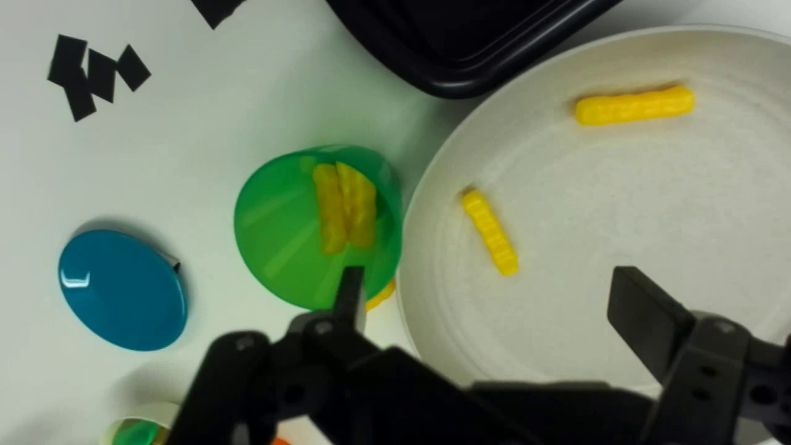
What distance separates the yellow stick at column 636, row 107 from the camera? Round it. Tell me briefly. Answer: Somewhere near 22 cm.
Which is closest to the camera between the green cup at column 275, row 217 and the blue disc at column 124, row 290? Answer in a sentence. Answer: That would be the green cup.
